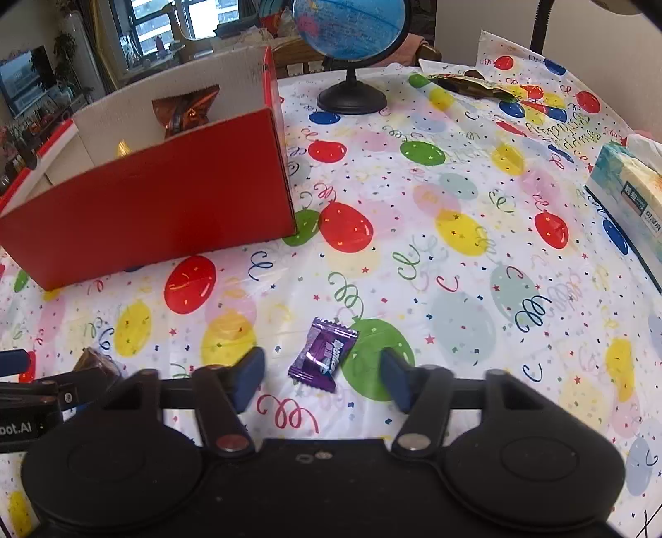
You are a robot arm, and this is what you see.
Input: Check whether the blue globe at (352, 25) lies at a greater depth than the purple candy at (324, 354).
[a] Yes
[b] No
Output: a
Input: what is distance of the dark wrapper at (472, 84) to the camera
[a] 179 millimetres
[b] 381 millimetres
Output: b
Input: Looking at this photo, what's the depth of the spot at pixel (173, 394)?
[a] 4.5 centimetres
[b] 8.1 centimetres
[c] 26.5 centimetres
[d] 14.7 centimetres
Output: b
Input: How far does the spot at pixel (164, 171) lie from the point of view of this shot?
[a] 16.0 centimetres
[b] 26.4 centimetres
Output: a
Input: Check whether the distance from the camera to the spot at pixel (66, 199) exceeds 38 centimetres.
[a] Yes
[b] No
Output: b
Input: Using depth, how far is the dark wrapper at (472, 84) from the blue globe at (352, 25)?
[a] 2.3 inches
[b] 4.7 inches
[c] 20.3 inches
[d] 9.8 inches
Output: d
